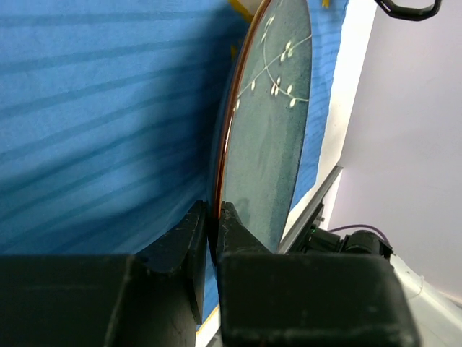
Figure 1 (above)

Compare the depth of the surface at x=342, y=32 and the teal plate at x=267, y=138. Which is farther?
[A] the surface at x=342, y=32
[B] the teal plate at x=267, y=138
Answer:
[A]
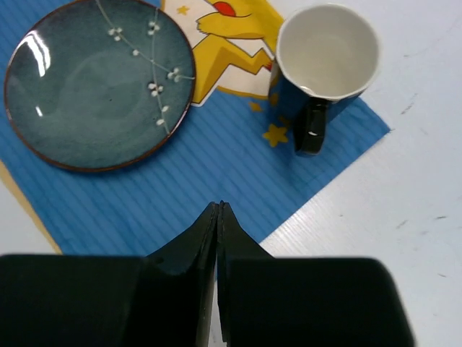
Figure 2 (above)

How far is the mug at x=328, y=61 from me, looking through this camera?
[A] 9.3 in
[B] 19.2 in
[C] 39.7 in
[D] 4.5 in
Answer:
[A]
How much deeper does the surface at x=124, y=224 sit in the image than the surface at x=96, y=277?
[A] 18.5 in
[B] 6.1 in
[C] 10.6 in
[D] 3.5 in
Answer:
[C]
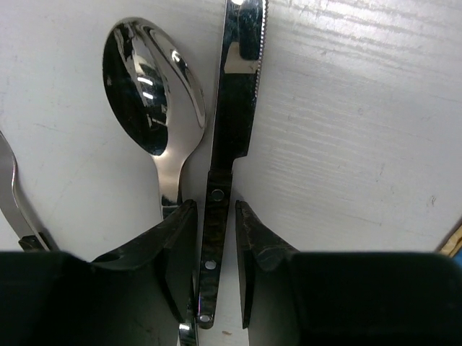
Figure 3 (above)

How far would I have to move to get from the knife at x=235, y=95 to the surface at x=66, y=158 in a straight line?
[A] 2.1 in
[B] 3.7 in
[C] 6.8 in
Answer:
[B]
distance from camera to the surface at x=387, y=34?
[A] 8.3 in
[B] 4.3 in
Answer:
[B]
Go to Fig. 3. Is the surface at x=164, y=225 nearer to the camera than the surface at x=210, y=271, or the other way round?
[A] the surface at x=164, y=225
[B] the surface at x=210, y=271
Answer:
[A]
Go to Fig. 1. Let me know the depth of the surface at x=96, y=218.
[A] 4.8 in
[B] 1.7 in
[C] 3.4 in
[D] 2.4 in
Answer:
[A]
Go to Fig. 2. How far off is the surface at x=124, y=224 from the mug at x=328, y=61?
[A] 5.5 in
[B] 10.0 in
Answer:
[B]
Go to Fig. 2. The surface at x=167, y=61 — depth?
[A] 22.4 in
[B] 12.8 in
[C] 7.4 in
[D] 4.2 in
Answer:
[B]
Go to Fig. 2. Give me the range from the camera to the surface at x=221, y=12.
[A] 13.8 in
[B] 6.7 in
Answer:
[A]
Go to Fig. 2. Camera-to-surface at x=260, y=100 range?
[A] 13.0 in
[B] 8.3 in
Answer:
[A]
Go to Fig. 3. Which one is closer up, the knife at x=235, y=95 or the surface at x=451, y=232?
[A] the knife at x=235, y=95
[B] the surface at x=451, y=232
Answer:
[A]
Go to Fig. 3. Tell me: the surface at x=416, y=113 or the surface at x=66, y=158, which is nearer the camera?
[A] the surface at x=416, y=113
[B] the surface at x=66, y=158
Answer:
[A]
